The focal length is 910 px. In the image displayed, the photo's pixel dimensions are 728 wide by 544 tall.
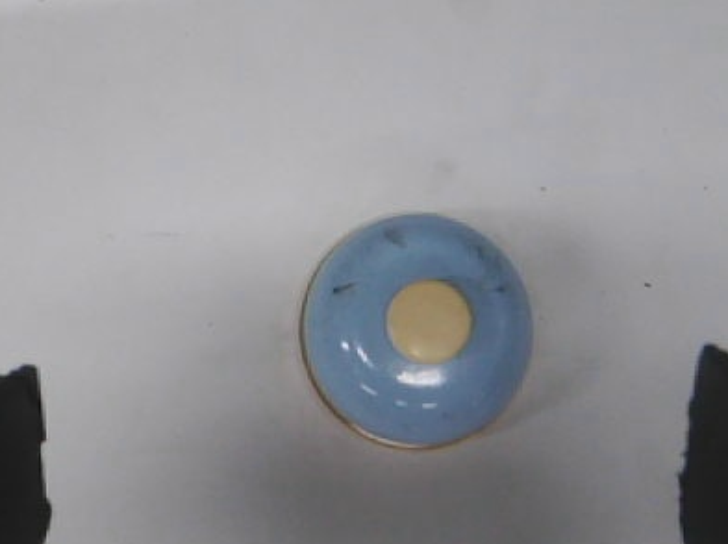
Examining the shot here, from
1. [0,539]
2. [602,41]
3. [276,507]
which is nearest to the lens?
[0,539]

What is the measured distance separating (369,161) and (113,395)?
0.317ft

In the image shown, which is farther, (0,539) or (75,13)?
(75,13)

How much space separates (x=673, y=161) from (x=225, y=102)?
13.3cm

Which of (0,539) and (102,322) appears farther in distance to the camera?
(102,322)

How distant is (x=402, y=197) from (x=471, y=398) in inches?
2.67

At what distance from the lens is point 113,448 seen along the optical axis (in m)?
0.249

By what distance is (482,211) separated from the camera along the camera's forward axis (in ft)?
0.862

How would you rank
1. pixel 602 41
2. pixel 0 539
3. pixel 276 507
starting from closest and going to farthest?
pixel 0 539, pixel 276 507, pixel 602 41

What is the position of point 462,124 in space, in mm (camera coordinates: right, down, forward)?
(29, -43, 266)

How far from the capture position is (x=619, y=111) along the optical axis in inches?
10.54

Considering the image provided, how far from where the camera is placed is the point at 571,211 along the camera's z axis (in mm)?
264

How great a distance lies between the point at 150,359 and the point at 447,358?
3.41 inches

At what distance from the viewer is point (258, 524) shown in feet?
0.816

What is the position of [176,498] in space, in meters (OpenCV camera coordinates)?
(-0.050, 0.061, 0.248)

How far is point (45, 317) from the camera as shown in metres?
0.253

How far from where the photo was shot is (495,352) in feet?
0.730

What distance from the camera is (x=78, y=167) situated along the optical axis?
259 mm

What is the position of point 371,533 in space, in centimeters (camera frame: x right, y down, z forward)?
(0.2, 7.0, 25.0)

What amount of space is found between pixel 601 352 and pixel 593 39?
0.093m

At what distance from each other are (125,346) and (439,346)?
9.2cm

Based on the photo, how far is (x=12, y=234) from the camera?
0.838ft
